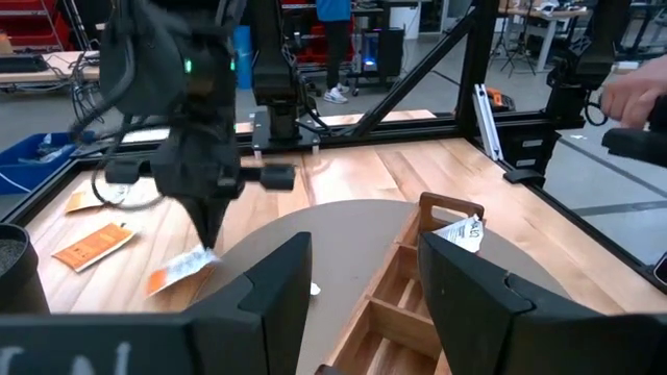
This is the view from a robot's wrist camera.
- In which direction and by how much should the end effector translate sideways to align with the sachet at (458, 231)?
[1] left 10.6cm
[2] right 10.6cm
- 2
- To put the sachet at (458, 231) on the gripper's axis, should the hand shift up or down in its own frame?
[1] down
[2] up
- 1
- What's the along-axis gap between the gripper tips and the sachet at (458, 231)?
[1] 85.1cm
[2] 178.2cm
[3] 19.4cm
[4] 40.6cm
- 3
